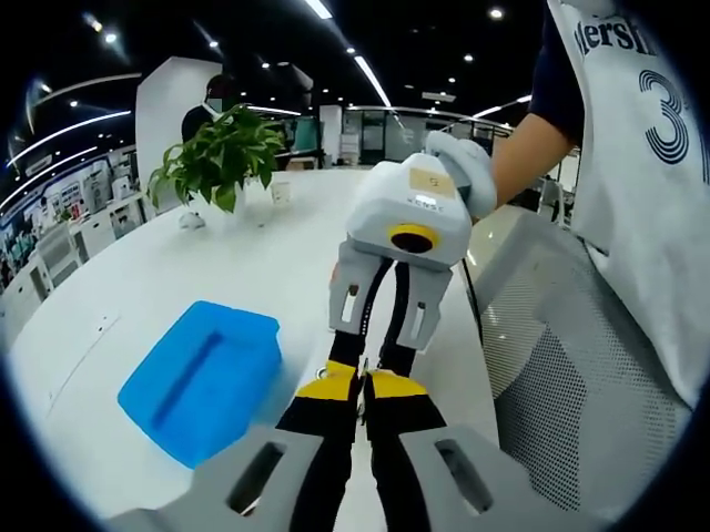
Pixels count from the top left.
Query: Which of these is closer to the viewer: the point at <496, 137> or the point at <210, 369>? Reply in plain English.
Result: Of the point at <210, 369> and the point at <496, 137>, the one nearer the lens is the point at <210, 369>.
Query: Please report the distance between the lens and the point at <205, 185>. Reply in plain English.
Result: Seen from the camera, the point at <205, 185> lies at a depth of 0.449 meters.
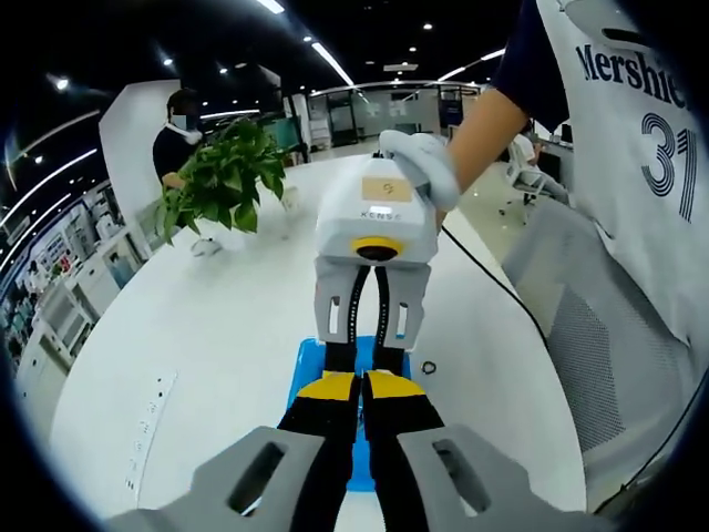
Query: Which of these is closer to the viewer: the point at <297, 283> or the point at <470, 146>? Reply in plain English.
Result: Of the point at <470, 146> and the point at <297, 283>, the one nearer the lens is the point at <470, 146>.
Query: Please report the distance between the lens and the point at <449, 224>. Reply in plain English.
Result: Seen from the camera, the point at <449, 224> lies at a depth of 0.546 meters.
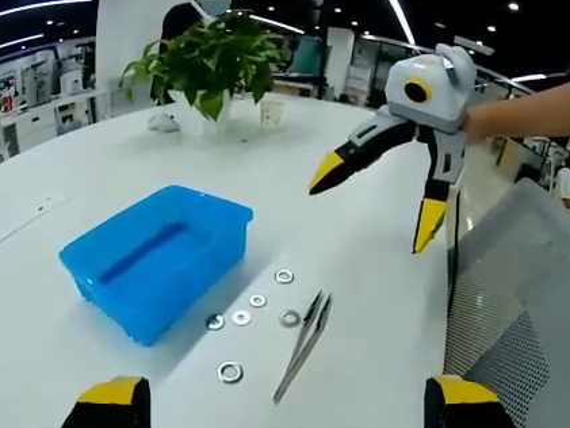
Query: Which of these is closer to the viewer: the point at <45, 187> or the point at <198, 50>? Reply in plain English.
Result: Of the point at <198, 50> and the point at <45, 187>, the one nearer the lens is the point at <45, 187>.
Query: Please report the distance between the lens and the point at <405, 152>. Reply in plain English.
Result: Seen from the camera, the point at <405, 152> lies at a depth of 0.831 meters.
